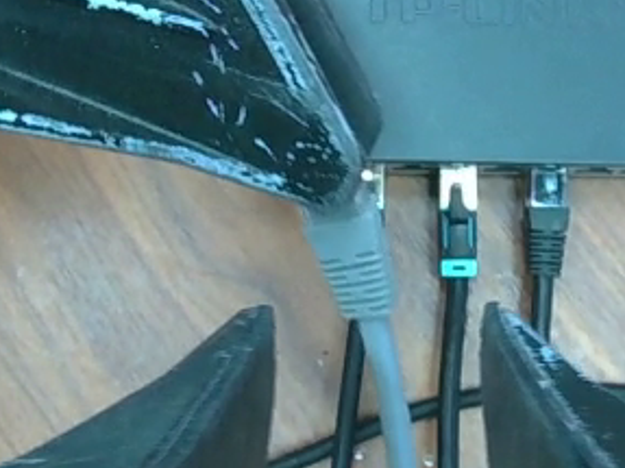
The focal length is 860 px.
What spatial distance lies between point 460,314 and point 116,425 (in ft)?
0.59

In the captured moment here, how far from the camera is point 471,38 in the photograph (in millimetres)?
261

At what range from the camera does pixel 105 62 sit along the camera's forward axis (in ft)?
0.44

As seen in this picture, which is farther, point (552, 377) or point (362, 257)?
point (362, 257)

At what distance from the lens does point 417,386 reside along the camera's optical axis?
0.905 ft

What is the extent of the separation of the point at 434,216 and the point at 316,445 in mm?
82

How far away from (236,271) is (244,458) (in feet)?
0.56

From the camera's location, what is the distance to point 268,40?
129 millimetres

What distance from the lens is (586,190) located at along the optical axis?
10.96 inches

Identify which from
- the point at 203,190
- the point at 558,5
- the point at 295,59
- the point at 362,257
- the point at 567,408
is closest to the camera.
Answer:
the point at 567,408

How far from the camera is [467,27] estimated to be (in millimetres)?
262

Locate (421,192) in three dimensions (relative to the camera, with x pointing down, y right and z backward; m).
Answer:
(-0.014, 0.036, -0.282)

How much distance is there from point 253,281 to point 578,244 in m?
0.11

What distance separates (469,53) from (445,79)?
0.037 ft

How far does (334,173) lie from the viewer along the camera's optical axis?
0.461 ft

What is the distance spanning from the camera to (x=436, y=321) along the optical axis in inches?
10.92

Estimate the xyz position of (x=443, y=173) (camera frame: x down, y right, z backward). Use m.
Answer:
(-0.019, 0.041, -0.266)

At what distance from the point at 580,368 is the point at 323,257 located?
14.8 cm

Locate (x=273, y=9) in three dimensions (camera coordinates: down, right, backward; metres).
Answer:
(-0.033, -0.006, -0.126)

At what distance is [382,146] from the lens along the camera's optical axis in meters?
0.26

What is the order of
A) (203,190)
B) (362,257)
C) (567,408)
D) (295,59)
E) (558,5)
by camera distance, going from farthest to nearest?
(203,190) > (558,5) > (362,257) > (295,59) > (567,408)

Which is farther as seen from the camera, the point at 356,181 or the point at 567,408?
the point at 356,181
